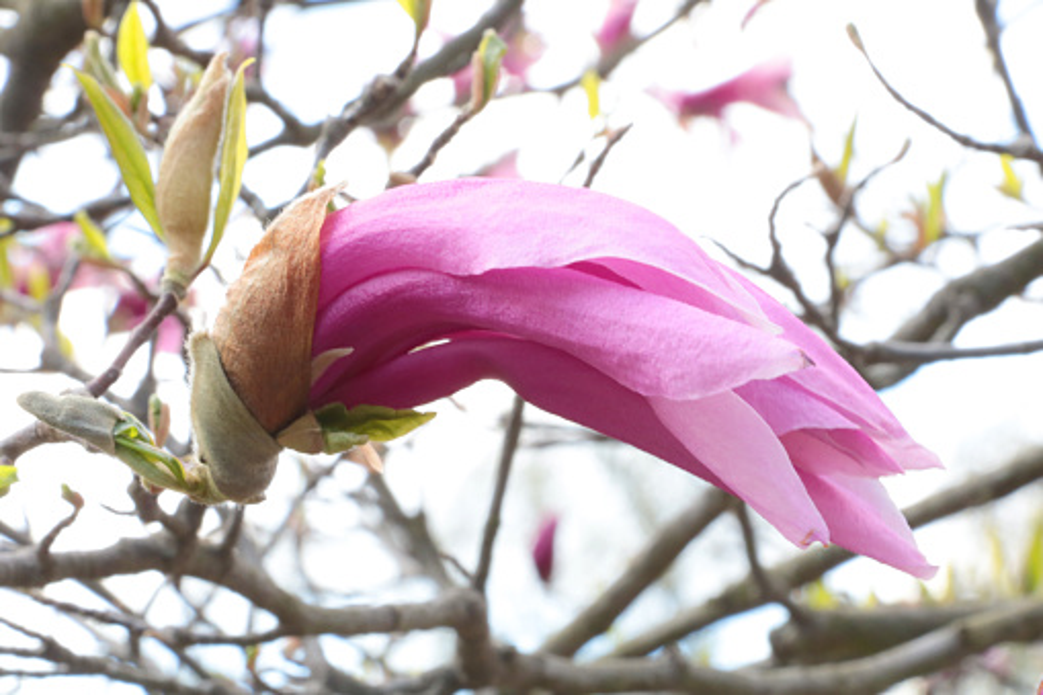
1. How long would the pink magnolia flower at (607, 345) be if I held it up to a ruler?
8.2cm.
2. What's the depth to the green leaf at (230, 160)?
It's roughly 23.8cm from the lens.
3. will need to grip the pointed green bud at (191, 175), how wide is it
About 0.7cm across.
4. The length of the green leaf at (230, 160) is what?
I'd guess 3.0cm.
